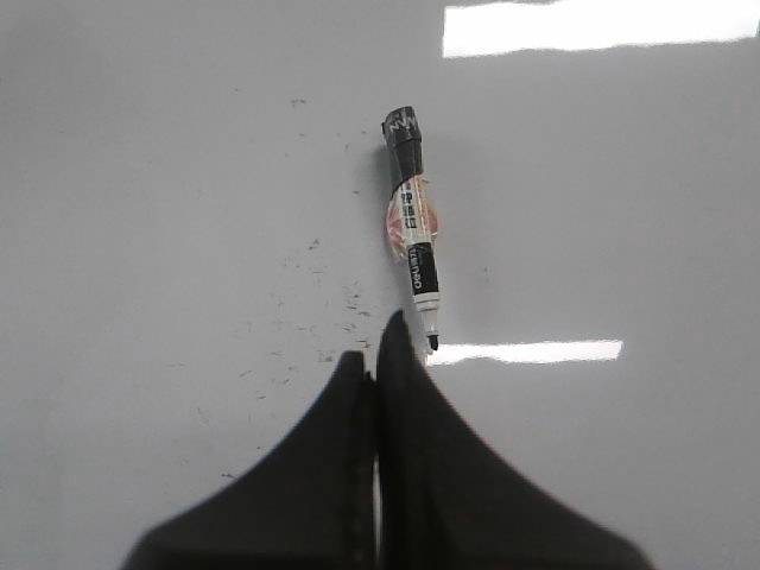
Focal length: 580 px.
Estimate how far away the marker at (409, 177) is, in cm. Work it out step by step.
Real size ≈ 11.1 cm
Edge pixels: (407, 107), (414, 303)
Apparent size = √((414 - 407)² + (303 - 107)²) = 196 px
Depth = focal length × real size / apparent size = 580 × 11.1 / 196 = 32.8 cm
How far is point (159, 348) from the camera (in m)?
0.334
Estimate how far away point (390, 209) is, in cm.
33.4
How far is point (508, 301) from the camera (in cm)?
33.6
